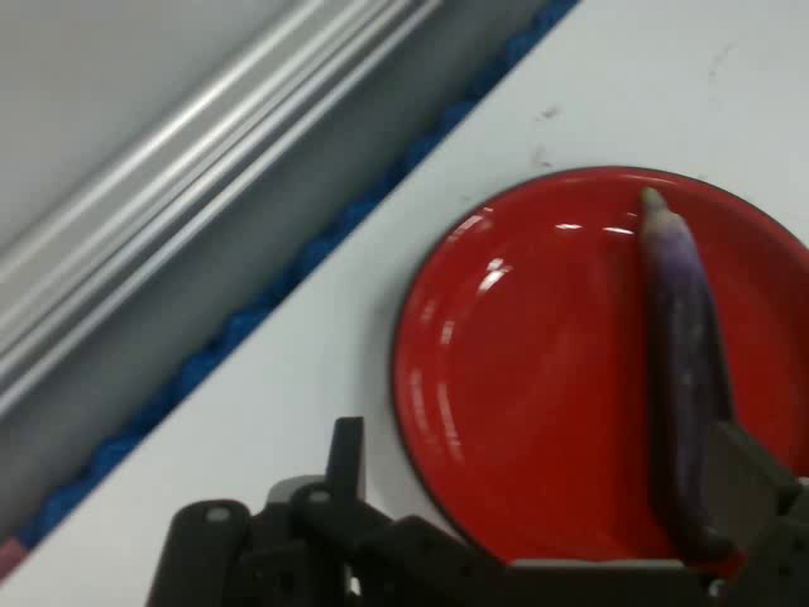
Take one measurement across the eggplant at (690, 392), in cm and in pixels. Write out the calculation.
Real span ≈ 18.4 cm
Edge pixels: (683, 219), (697, 560)
Apparent span = sqrt((697 - 683)^2 + (560 - 219)^2) = 341 px
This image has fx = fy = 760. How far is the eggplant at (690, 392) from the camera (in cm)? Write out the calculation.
Distance from the camera = focal length * real span / apparent span = 760 * 18.4 / 341 = 41.0 cm
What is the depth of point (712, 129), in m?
0.475
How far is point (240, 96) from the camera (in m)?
0.473
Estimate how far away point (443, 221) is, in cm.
46.0
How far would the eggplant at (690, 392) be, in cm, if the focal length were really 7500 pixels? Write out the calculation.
Distance from the camera = focal length * real span / apparent span = 7500 * 18.4 / 341 = 404.7 cm
